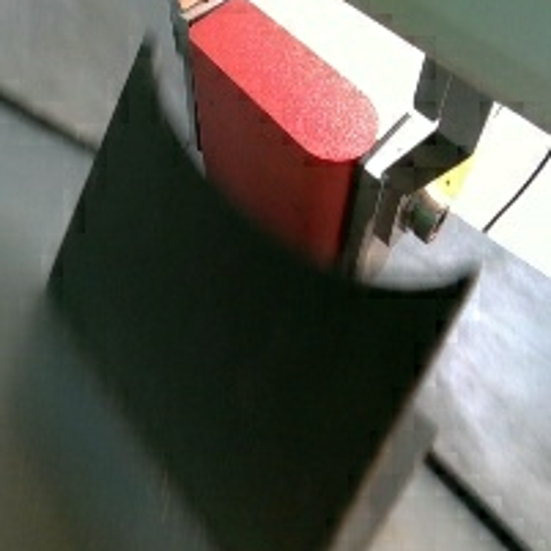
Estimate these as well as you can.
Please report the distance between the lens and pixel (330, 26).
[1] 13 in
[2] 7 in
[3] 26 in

3

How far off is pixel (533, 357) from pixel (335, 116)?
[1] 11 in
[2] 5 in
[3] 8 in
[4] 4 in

1

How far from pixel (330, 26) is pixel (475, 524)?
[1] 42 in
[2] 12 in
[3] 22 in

3

